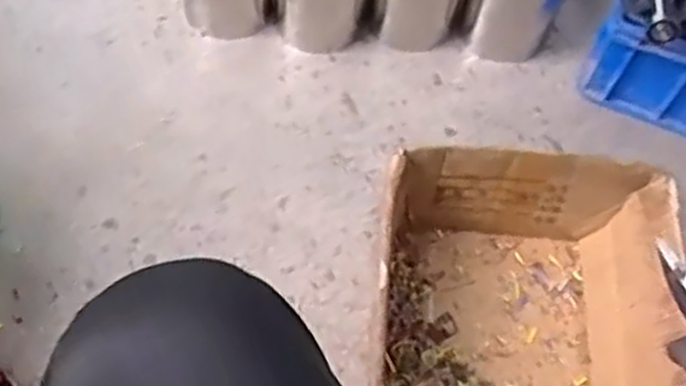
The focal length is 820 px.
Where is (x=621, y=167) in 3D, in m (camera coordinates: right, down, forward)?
(0.277, -0.026, 0.843)

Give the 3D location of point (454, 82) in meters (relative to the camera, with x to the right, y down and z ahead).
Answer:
(0.143, -0.143, 1.072)

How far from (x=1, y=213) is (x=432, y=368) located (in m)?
0.51

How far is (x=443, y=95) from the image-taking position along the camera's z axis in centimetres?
106.6

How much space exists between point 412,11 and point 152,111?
350mm

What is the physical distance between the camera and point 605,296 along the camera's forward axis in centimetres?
89.8

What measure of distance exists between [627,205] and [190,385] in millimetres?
644

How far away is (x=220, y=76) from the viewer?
3.432 feet

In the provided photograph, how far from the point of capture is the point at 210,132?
1.00 metres

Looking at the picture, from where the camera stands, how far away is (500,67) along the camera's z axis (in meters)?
1.07

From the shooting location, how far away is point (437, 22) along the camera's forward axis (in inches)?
41.60

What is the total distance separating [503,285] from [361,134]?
25.2cm

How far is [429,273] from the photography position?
929 millimetres

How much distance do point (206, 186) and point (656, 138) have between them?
55.1cm

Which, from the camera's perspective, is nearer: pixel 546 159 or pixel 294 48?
pixel 546 159

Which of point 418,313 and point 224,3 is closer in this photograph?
point 418,313

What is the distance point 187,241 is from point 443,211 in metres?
0.29

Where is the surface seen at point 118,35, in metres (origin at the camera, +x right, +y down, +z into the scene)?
(-0.295, -0.207, 1.061)

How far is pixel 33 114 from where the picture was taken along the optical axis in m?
0.98

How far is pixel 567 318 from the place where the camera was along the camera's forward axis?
3.008 ft

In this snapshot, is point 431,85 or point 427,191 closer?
point 427,191
